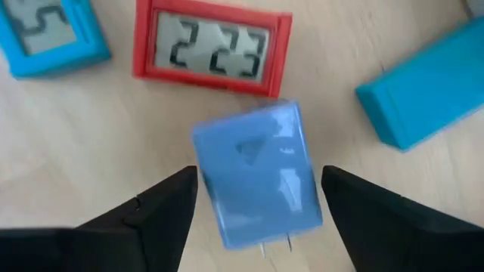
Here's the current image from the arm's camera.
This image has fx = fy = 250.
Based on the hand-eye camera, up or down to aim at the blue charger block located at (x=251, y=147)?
up

